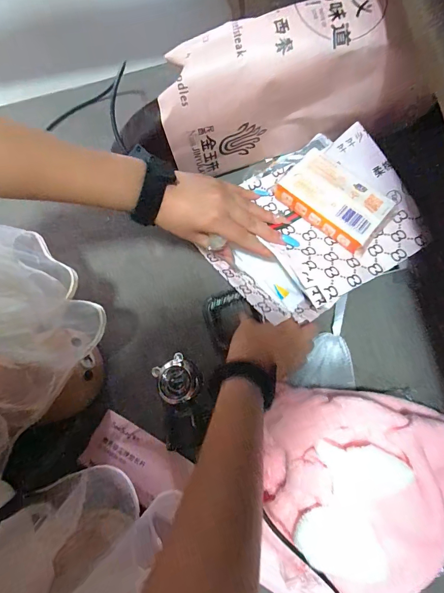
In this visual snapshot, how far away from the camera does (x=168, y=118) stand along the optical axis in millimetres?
368

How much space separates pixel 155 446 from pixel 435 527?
0.988ft

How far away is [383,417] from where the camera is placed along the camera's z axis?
1.070 ft

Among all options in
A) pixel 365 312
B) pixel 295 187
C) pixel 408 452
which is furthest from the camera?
pixel 365 312

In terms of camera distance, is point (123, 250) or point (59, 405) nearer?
point (59, 405)

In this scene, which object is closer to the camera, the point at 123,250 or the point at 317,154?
the point at 317,154

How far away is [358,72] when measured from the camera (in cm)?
36.1

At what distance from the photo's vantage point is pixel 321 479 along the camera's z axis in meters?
0.335

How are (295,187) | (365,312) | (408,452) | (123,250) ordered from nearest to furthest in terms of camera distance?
(408,452), (295,187), (365,312), (123,250)

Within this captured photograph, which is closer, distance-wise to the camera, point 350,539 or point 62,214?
point 350,539

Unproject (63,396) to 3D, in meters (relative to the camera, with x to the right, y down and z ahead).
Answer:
(-0.203, 0.128, 0.438)

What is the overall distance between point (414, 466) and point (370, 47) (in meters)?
0.401

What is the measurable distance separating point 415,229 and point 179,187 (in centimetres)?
26.8

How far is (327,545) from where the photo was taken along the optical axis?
321mm

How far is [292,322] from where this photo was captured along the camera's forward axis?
1.240 feet

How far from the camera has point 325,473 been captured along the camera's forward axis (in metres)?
0.335

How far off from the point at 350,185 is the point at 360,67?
4.68 inches

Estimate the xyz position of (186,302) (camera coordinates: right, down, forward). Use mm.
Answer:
(-48, 8, 458)

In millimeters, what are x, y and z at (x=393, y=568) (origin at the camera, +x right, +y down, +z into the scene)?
(159, 252, 320)

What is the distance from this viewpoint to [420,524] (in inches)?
12.39

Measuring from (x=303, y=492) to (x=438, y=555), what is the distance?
0.415 feet

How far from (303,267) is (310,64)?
0.202 m

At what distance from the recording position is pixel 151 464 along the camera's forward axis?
0.425 m
